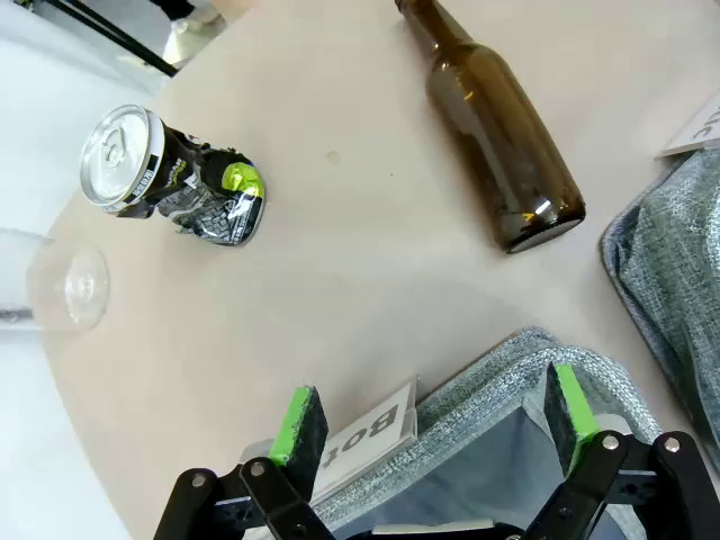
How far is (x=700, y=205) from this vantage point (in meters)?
0.130

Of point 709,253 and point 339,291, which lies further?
point 339,291

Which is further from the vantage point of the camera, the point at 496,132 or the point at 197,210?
the point at 197,210

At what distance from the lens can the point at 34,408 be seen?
1.376 ft

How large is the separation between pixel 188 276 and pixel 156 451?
0.504ft

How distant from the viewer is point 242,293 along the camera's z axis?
282 millimetres

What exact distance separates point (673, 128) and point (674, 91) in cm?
3.3

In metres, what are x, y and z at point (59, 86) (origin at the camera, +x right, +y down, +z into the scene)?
(-0.843, -0.532, 0.823)

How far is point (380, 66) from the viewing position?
0.272 meters

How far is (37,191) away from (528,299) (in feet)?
3.769

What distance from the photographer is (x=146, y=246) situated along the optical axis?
0.313 metres

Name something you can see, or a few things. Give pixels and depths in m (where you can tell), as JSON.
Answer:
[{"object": "brown glass bottle", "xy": [501, 135]}, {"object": "tan table", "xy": [360, 259], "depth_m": 0.261}]

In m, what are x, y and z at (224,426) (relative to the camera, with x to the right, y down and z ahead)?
(-0.101, 0.112, 0.277)

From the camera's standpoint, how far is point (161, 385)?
0.972 feet

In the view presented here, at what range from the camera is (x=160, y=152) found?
16.8cm

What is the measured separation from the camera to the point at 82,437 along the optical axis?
0.323 m

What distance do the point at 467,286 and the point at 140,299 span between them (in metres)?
0.261

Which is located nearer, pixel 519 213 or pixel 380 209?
pixel 519 213
